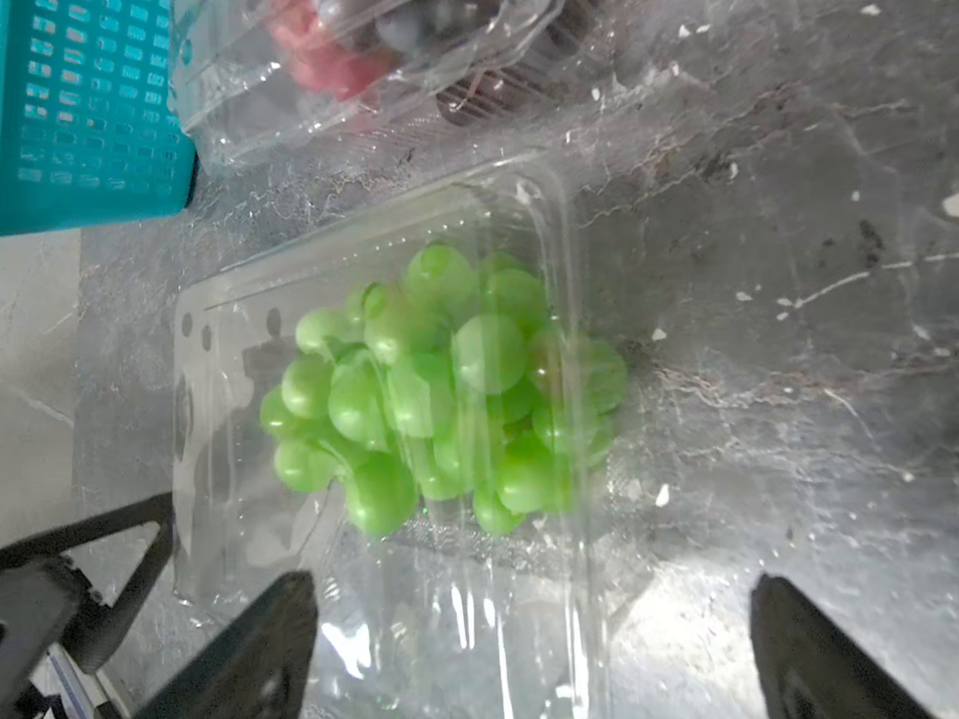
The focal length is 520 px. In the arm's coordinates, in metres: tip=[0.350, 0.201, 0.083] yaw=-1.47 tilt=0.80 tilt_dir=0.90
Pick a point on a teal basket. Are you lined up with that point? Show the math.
Teal basket: pixel (63, 147)
Where the gripper would land if lowered straight down: (689, 502)
Gap right in the picture ≈ -0.325 m
Gap up in the picture ≈ 0.140 m
Picture right, in the arm's axes = (cos(yaw), sin(yaw)) = (cos(-1.47), sin(-1.47)) = (0.101, -0.995)
Picture up, in the arm's axes = (-sin(yaw), cos(yaw)) = (0.995, 0.101)
Move = gap right · picture right + gap up · picture up = -0.325 · (0.101, -0.995) + 0.140 · (0.995, 0.101) = (0.106, 0.338) m
Target = tip + move = (0.350, 0.201) + (0.106, 0.338) = (0.456, 0.539) m
Length of the move = √(0.106² + 0.338²) = 0.354 m
Lined up (within 0.02 m)? 0.354 ≥ 0.02, so no
